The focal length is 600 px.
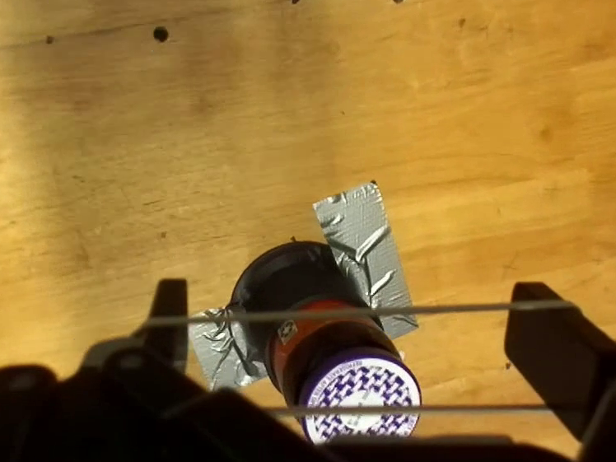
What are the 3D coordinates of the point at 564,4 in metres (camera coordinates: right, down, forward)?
(0.175, -0.156, 0.437)

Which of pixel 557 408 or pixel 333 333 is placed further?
pixel 333 333

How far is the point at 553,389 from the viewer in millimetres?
147

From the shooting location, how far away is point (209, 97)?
1.282ft

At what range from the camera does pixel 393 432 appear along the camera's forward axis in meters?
0.333

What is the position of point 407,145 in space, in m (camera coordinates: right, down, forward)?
(0.069, -0.061, 0.436)

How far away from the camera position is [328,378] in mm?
313

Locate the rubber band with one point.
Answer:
[455, 308]

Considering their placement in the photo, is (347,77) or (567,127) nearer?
(347,77)

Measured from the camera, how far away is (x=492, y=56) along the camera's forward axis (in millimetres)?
434

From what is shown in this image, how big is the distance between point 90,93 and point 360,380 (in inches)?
9.42

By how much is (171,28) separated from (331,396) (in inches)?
9.52

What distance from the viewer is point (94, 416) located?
108 millimetres

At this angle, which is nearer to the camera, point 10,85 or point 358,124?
point 10,85

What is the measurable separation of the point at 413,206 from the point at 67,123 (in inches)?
9.77

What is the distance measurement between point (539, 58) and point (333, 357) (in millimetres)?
268

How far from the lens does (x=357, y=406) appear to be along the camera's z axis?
1.058 feet

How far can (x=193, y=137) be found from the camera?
15.54 inches
